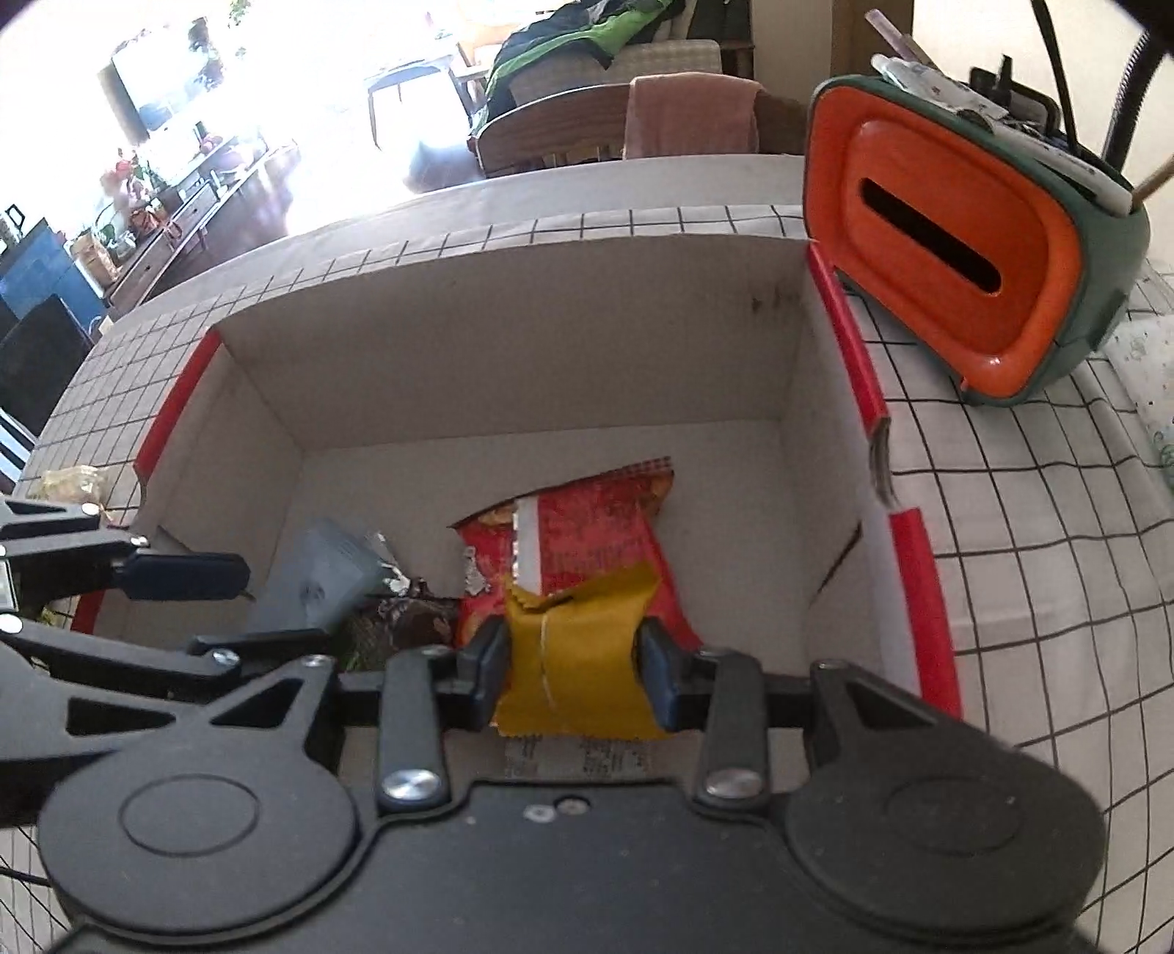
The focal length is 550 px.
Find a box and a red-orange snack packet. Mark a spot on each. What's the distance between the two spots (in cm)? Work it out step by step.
Box: at (405, 398), depth ≈ 26.8 cm
Red-orange snack packet: at (544, 541), depth ≈ 21.0 cm
Offset across the image ≈ 10.2 cm
Depth offset = 26.8 − 21.0 = 5.8 cm
Distance = √(offset across the image² + depth offset²) = √(10.2² + 5.8²) = 11.7 cm
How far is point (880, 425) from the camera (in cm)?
13.2
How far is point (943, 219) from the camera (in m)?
0.201
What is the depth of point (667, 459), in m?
0.238
